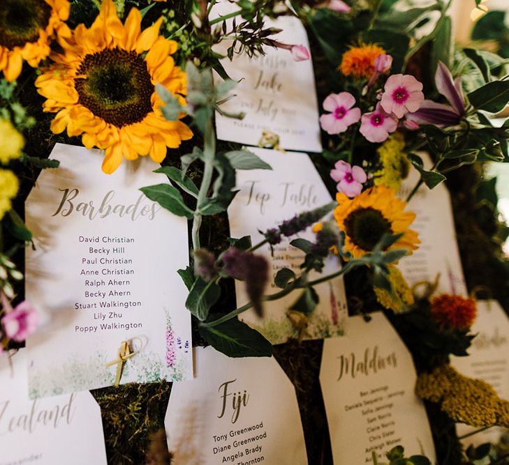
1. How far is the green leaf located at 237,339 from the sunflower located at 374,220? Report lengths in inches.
6.5
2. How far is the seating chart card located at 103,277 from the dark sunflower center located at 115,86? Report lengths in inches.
6.0
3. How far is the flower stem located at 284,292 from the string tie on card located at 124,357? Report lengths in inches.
5.5
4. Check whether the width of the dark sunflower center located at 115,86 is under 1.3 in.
No
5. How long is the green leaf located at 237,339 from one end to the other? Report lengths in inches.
2.4
